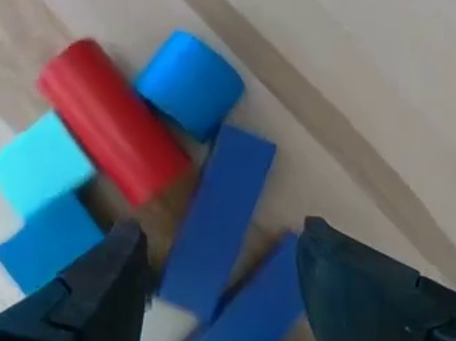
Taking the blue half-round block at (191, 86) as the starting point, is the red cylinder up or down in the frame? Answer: down
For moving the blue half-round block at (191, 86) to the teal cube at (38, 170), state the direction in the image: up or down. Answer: down
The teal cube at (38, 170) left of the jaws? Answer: yes
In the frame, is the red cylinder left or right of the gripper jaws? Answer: left
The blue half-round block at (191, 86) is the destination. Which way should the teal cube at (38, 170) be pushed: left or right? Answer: right
